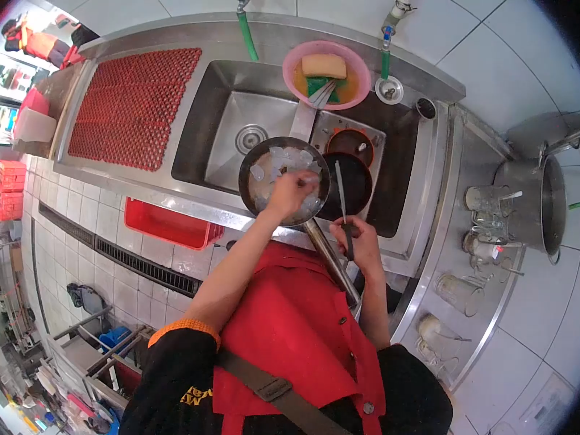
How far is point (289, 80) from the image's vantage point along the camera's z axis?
18.43 inches

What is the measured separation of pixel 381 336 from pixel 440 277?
0.323 m

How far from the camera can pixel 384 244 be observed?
588 millimetres

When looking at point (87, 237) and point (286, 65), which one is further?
point (87, 237)

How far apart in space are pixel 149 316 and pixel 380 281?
6.233 feet

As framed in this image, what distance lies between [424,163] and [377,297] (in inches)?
16.53

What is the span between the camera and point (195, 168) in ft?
2.378

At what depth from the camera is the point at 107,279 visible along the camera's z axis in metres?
1.472

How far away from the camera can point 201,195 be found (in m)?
0.559

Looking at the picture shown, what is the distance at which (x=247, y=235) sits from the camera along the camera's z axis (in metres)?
0.387

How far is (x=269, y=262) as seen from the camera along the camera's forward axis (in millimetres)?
460

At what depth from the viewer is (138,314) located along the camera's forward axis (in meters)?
1.475

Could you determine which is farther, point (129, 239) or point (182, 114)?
point (129, 239)

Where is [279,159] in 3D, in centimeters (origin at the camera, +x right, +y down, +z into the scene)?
(-2.5, -14.7, 55.0)

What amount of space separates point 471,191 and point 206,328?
2.528ft

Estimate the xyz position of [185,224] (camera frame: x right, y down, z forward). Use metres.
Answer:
(-0.560, 0.037, 1.107)

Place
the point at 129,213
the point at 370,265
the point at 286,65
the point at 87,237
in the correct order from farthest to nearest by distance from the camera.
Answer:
the point at 87,237 → the point at 129,213 → the point at 286,65 → the point at 370,265

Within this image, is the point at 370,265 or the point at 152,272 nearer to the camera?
the point at 370,265

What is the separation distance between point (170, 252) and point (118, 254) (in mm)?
598

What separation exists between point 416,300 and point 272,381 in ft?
1.745

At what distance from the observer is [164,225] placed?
3.653ft

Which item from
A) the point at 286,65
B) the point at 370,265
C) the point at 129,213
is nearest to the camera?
the point at 370,265

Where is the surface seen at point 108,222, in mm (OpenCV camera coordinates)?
(-1498, 25, 1398)
